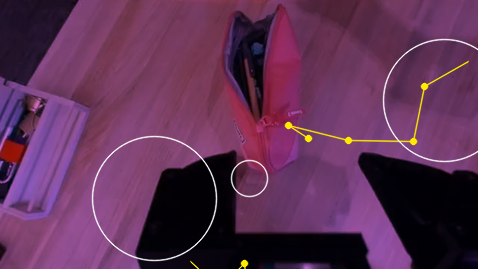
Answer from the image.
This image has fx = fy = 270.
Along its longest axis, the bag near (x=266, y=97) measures 0.219 m.
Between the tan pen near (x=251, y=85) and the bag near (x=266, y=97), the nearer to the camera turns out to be the bag.
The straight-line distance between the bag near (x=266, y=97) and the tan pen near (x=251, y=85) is 0.062 m.
